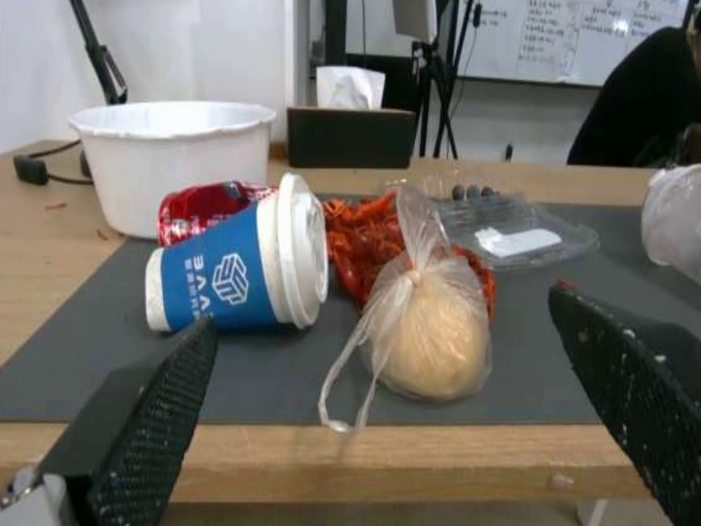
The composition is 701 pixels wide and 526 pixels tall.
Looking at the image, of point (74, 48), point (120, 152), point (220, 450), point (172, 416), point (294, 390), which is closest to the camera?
point (172, 416)

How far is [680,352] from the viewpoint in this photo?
0.082m

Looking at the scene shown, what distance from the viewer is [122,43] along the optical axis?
739mm

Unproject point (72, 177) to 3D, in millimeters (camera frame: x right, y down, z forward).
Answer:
(-413, -95, 591)

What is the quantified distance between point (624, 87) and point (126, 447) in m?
2.123

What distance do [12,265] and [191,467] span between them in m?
0.304

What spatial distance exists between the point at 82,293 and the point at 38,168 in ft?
1.041

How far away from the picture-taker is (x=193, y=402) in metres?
0.102

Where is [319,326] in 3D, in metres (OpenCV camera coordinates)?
(-0.025, 0.038, 0.321)

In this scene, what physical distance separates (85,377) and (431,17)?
1232 mm

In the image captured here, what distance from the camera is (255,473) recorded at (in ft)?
0.705

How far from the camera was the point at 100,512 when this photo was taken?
0.065 metres

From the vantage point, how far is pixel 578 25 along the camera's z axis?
2.459 m

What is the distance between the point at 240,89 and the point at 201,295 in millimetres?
549

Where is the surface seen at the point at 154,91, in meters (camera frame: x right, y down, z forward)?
(-0.374, -0.244, 0.765)

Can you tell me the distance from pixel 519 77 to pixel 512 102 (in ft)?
0.804

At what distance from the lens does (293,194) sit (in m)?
0.291

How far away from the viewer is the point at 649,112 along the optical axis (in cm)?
164.0

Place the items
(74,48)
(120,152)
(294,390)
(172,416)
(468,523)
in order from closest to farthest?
1. (172,416)
2. (294,390)
3. (120,152)
4. (74,48)
5. (468,523)

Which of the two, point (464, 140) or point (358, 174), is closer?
point (358, 174)

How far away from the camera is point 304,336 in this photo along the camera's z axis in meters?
0.309

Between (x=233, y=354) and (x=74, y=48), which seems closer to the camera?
(x=233, y=354)

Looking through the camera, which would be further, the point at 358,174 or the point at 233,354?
the point at 358,174
